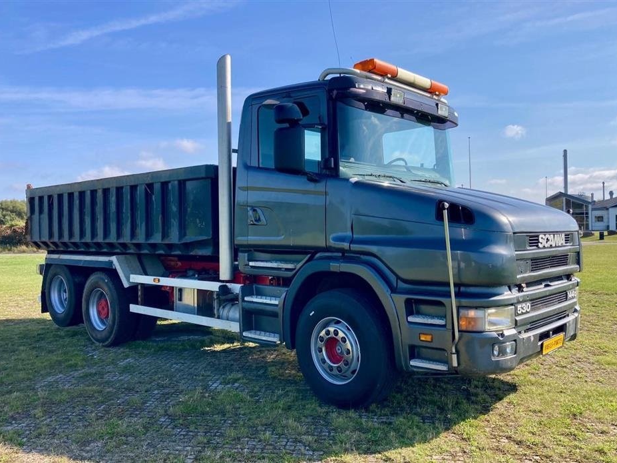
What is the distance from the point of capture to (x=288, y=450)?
4050 millimetres

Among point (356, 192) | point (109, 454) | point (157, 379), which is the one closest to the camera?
point (109, 454)

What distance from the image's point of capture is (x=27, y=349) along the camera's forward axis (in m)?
7.67

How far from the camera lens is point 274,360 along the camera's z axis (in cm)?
673

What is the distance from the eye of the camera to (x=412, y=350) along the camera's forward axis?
173 inches

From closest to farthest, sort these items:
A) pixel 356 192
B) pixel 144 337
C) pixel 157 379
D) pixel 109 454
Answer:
pixel 109 454 < pixel 356 192 < pixel 157 379 < pixel 144 337

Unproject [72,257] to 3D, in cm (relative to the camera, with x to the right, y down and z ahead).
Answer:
(-379, 42, 857)

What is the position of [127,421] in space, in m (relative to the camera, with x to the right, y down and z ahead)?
(-1.60, 1.67, 4.72)

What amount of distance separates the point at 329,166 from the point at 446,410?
96.7 inches

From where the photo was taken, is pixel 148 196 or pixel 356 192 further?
pixel 148 196

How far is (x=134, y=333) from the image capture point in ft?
26.3

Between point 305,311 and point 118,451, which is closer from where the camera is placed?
point 118,451

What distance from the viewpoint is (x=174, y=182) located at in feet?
21.8

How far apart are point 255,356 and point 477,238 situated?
12.6 ft

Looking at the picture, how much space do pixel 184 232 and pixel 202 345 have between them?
198cm

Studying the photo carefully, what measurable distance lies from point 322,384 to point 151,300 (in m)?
3.56

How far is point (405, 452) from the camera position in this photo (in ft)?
13.1

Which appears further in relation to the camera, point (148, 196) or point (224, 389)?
point (148, 196)

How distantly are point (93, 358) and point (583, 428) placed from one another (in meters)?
5.80

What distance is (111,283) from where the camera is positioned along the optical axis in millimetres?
7811

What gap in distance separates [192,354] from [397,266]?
3836 millimetres

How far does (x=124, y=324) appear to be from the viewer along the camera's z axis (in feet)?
25.2

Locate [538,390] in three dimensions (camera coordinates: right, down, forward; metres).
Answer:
(2.28, 1.58, 5.33)
